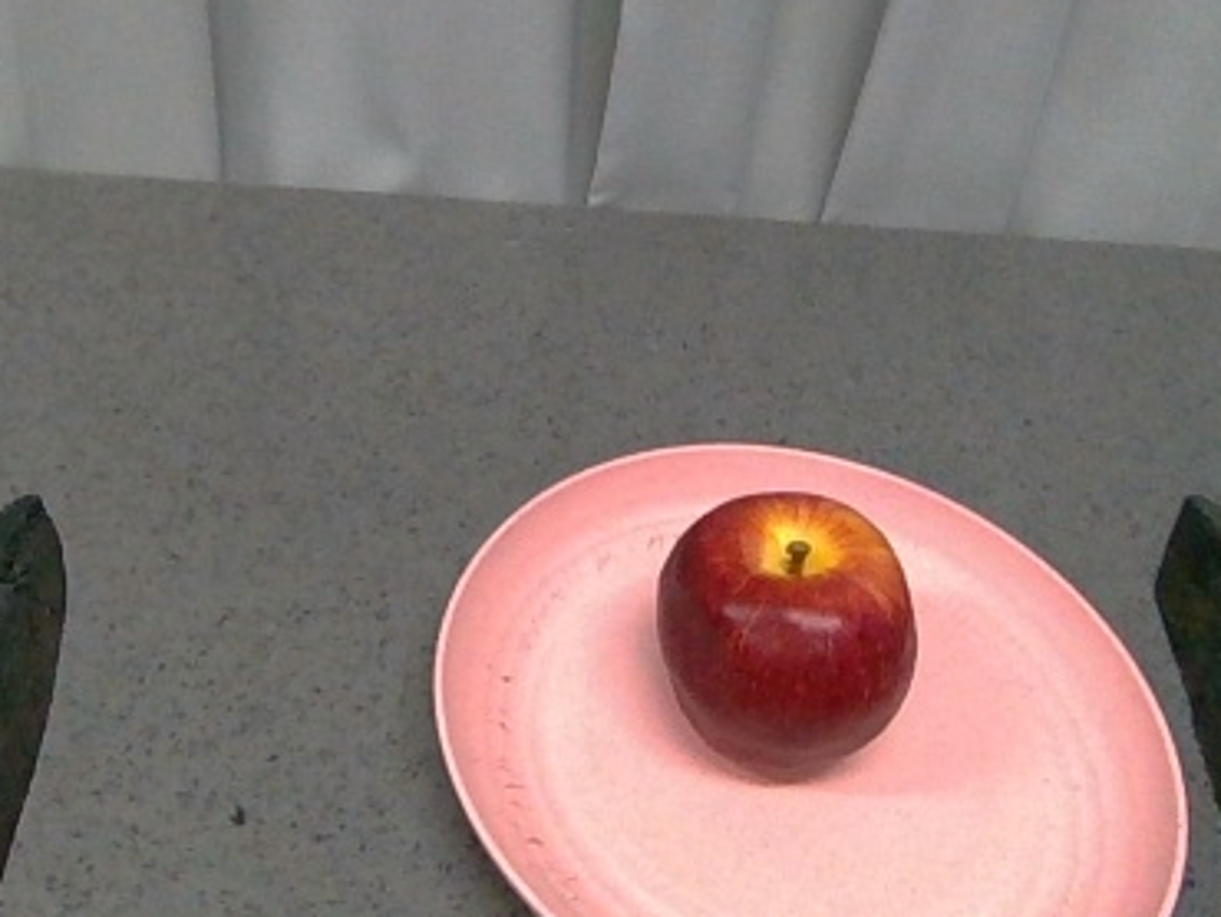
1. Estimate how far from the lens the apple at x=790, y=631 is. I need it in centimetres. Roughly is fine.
~37 cm
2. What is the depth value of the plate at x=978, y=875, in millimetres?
~381 mm
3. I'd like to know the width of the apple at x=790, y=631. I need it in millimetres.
~75 mm
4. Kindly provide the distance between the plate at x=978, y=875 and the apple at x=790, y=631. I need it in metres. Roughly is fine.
~0.09 m
